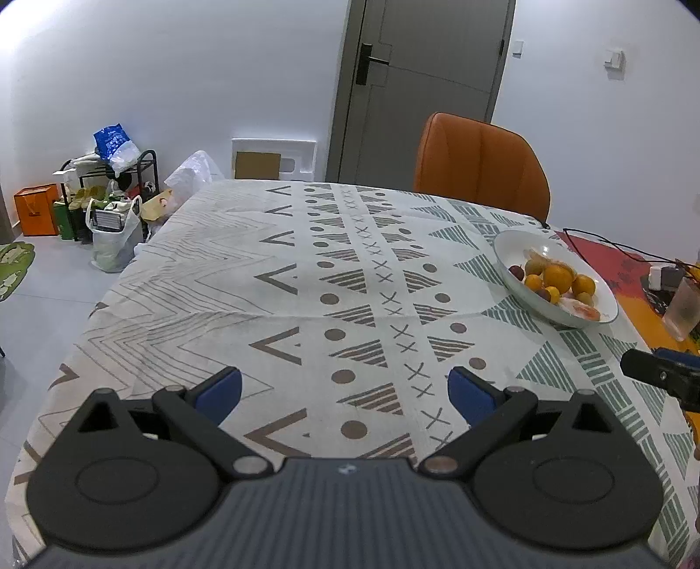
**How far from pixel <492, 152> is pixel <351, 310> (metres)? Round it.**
About 0.79 metres apart.

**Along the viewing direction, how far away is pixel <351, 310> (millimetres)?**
Somewhere near 315 millimetres.

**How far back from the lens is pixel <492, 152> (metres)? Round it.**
It's 0.82 metres away.

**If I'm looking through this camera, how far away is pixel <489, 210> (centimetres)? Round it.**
About 60 centimetres from the camera.

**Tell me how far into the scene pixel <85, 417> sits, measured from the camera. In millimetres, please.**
I'd say 63 millimetres.

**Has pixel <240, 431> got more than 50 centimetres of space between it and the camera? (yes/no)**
No.

